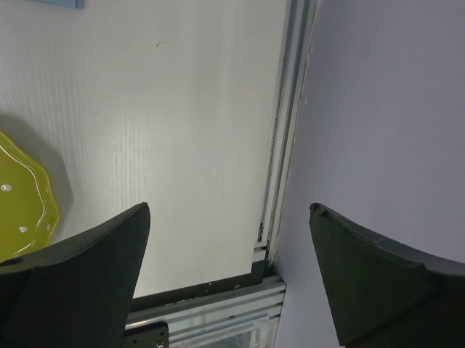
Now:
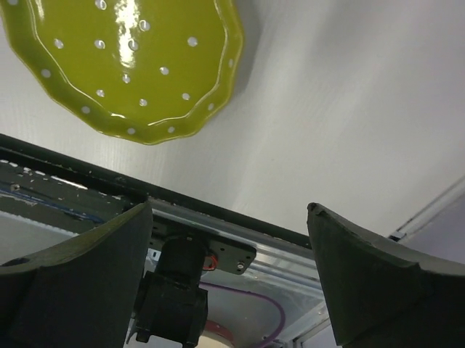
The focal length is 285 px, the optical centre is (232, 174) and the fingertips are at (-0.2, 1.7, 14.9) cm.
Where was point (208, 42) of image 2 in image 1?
[21, 183]
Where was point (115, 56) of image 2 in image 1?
out of view
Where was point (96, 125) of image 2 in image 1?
out of view
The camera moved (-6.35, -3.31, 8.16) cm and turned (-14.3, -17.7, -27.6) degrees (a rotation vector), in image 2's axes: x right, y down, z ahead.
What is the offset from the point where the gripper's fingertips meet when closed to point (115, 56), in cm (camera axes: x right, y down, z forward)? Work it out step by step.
Match in image 1: out of view, so can't triangulate
Depth ≈ 24.6 cm
Right of the camera ≈ -10.2 cm
Down from the camera ≈ -10.3 cm
From the fingertips = (right, down, depth) − fingertips = (-10.2, -10.3, 24.6) − (-0.2, 1.7, 14.9) = (-10.0, -12.0, 9.7) cm
Would closing now pinch that exact spot? no
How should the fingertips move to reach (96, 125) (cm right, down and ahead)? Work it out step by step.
Match in image 1: out of view, so can't triangulate
Depth ≈ 27.8 cm
Right of the camera ≈ -13.4 cm
Down from the camera ≈ -4.9 cm
From the fingertips = (right, down, depth) − fingertips = (-13.4, -4.9, 27.8) − (-0.2, 1.7, 14.9) = (-13.2, -6.6, 12.9) cm
Would closing now pinch that exact spot? no
